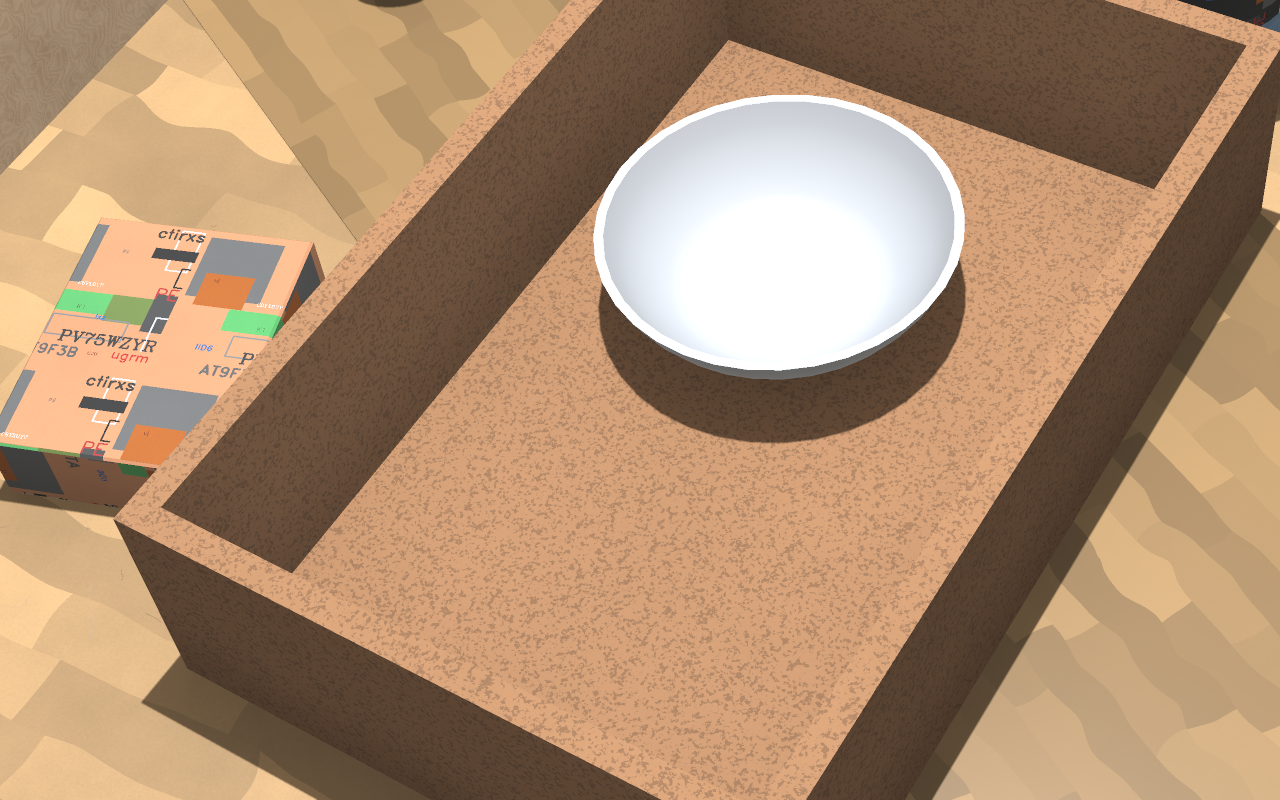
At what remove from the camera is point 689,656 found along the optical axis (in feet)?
2.108

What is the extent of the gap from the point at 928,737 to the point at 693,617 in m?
0.079

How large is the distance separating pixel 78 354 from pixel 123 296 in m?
0.025

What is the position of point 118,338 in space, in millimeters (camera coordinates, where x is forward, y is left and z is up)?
(709, 161, 19)

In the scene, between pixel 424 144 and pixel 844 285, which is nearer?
pixel 844 285

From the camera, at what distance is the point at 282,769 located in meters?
0.638

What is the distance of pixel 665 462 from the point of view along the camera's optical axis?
2.249 ft

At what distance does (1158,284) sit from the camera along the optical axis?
642 mm

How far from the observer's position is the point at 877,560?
2.152ft

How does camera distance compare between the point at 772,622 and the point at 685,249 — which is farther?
the point at 685,249

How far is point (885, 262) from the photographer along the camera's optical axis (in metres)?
0.717

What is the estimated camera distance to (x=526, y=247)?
0.725 meters

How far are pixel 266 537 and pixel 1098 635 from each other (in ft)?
0.774

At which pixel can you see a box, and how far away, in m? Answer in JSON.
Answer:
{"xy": [143, 353], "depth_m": 0.704}

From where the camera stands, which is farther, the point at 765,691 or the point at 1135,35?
the point at 1135,35

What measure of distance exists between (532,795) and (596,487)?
12.7cm

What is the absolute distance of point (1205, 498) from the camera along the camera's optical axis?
0.661 meters

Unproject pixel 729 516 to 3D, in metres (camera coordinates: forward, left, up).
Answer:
(0.671, -0.026, -0.034)
